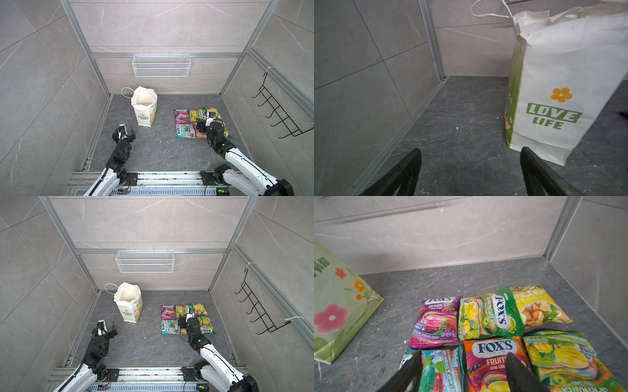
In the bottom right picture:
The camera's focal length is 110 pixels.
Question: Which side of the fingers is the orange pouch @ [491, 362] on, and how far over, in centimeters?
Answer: right by 5.7 centimeters

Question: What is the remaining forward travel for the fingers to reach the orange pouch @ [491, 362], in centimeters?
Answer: 7.9 centimeters

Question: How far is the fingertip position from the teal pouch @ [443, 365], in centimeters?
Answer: 16.4 centimeters

